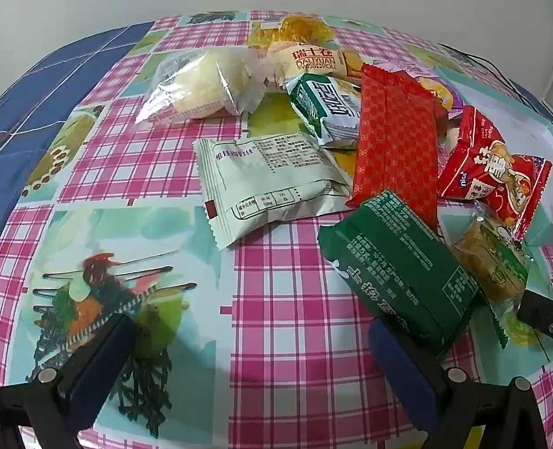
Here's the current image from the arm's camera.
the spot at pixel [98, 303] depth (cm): 9.4
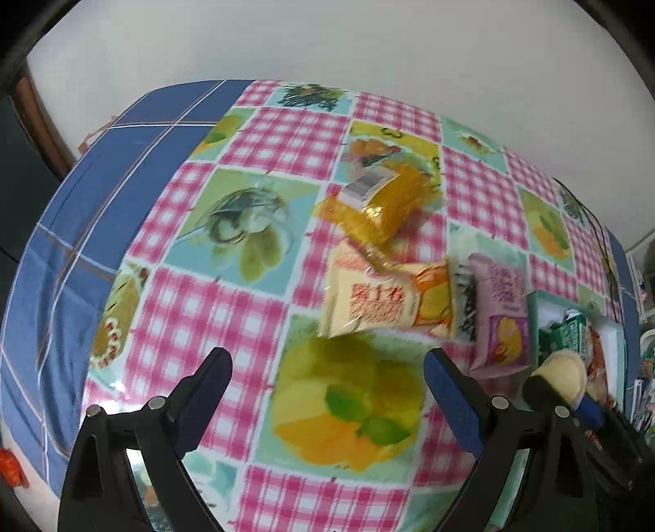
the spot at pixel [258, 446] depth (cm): 14.4
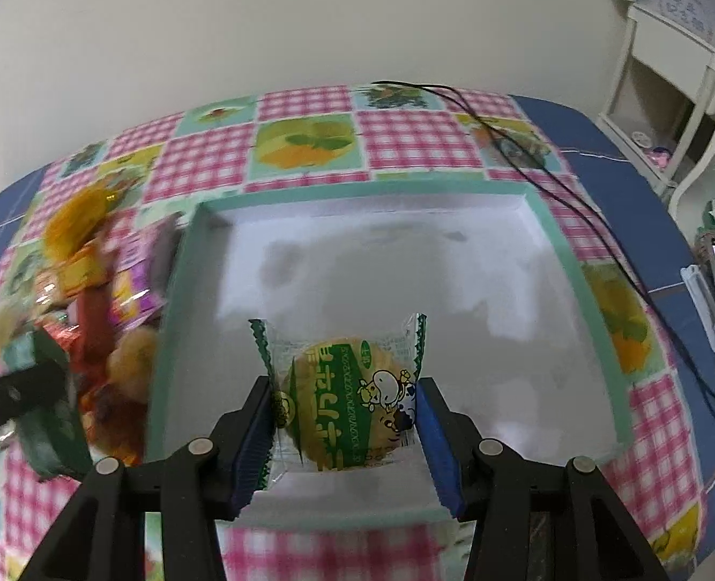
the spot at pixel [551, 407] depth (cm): 18.3
